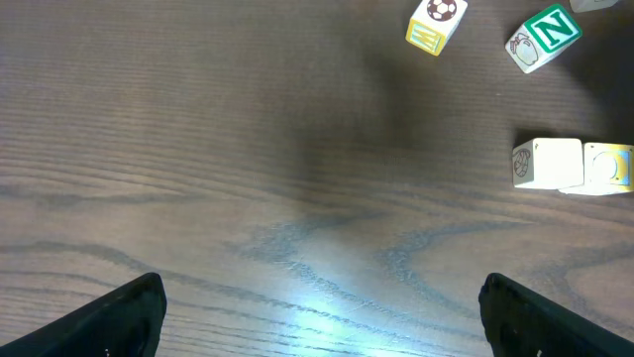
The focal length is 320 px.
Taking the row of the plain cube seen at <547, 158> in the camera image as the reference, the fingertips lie below it.
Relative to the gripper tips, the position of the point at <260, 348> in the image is lower.
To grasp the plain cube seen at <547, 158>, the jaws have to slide right.
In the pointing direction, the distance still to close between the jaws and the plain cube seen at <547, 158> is 12.2 centimeters.
